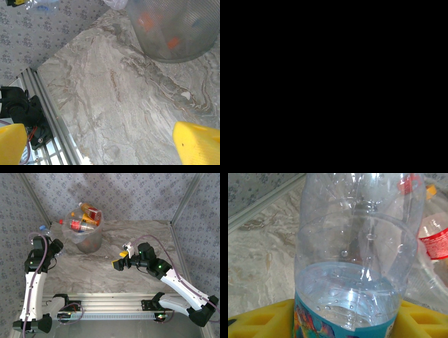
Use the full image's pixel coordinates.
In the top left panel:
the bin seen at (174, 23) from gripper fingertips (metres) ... 0.299
